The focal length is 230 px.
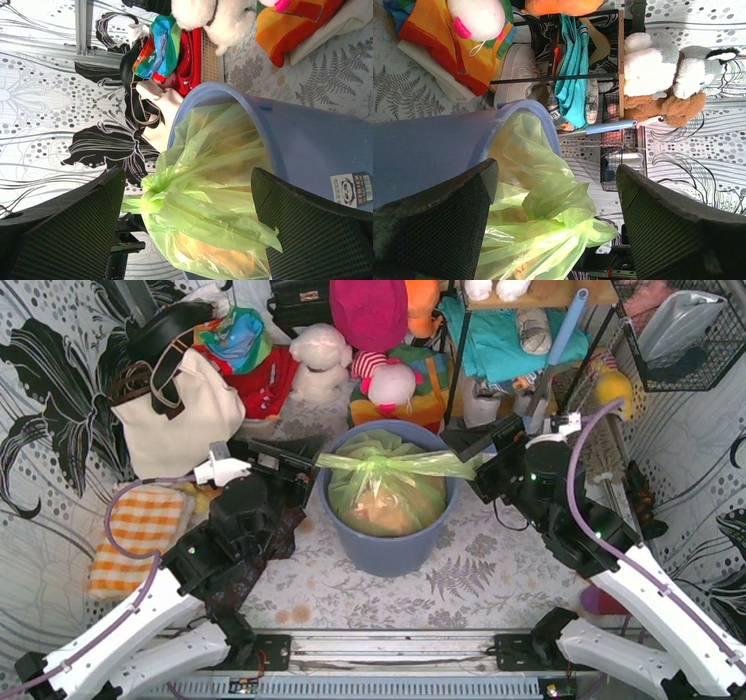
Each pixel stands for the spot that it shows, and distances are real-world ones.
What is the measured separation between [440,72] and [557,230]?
0.394m

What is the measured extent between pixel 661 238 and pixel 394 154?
0.747ft

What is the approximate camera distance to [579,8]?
1.669ft

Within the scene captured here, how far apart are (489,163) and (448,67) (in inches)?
14.81

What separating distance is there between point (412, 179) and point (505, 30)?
525 millimetres

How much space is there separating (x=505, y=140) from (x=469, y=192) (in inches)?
3.67

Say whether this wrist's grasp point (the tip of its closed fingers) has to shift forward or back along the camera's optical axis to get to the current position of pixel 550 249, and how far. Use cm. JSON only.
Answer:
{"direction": "forward", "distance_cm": 4.2}

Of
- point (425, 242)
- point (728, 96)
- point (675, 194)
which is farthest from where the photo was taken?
point (728, 96)

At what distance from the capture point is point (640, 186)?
10.9cm

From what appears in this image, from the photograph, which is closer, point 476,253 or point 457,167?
point 476,253

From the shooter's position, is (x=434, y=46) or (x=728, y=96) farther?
(x=728, y=96)

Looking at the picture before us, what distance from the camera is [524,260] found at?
0.183 meters

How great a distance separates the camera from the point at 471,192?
0.107 m

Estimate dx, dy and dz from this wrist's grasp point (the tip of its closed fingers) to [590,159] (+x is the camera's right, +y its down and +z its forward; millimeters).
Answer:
(133, 48, 809)

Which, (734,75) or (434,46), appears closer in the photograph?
(434,46)

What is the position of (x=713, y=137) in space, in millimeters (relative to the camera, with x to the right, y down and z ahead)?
(592, -25, 861)

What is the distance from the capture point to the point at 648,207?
0.322 ft

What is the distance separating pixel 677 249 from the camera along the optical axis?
0.074m

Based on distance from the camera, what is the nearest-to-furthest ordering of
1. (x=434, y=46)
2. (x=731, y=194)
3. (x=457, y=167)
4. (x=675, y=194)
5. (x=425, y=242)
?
(x=425, y=242) → (x=675, y=194) → (x=457, y=167) → (x=434, y=46) → (x=731, y=194)

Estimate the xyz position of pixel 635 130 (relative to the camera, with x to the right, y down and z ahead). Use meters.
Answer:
(0.312, -0.056, 0.931)

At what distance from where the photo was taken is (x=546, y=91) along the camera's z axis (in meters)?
0.651

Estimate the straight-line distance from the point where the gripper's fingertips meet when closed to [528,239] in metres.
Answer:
0.070

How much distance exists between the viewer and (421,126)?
0.744 ft

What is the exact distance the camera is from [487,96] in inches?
24.94

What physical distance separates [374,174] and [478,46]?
0.385 m

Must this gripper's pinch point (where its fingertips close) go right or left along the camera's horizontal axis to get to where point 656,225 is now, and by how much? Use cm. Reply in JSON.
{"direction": "right", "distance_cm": 4.1}

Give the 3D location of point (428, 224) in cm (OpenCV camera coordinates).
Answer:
(-4.2, 2.6, 7.2)
